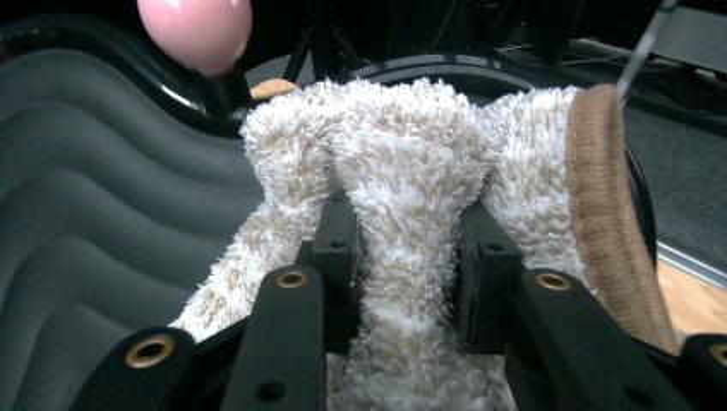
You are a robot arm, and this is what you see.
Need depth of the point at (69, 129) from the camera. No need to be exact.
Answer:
Estimated at 16cm.
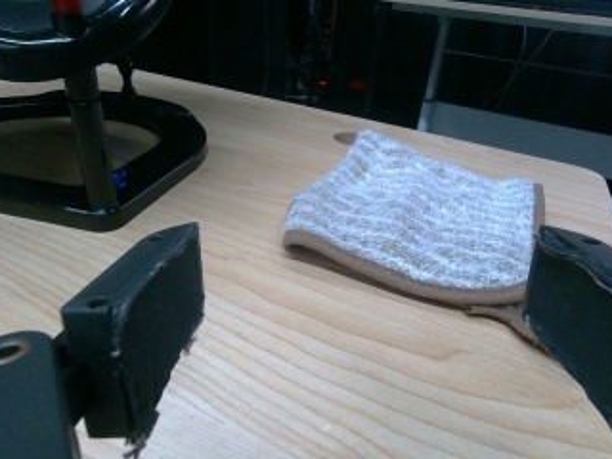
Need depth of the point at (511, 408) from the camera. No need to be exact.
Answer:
Estimated at 17cm.
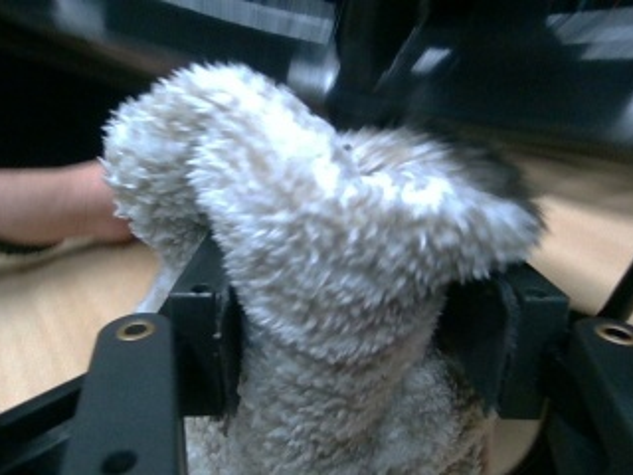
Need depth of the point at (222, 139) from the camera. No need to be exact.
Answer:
Estimated at 8cm.
